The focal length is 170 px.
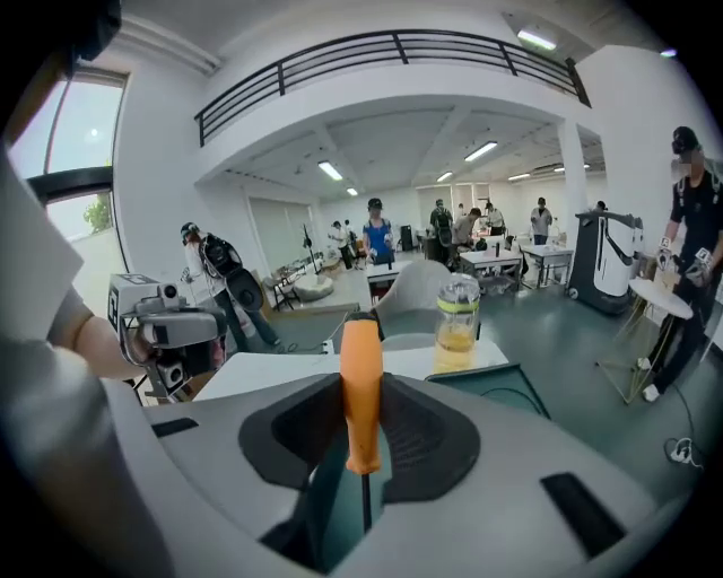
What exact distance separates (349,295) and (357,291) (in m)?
0.181

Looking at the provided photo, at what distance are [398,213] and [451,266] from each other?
105.18 inches

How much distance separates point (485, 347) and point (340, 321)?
180.8cm

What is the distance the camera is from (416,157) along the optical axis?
3.296 metres

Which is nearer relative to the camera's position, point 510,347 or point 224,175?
point 510,347

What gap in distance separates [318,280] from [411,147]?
3.565 meters

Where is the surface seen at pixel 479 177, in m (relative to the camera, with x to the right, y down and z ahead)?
(3.827, -3.671, 4.327)

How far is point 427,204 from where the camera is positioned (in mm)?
5015

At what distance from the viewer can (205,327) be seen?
128 mm

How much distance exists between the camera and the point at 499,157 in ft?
9.279

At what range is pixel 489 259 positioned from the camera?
168.5cm

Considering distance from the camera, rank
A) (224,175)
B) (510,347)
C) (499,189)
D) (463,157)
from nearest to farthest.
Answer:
1. (510,347)
2. (224,175)
3. (463,157)
4. (499,189)

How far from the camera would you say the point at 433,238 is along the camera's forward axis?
3891 millimetres

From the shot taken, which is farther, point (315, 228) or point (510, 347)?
point (315, 228)

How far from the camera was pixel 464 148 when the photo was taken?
2.672 m

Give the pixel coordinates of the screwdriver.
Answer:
(362, 378)

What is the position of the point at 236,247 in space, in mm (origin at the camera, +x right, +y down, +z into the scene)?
(-2165, -736, 2527)

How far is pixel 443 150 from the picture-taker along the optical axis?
285.2 centimetres
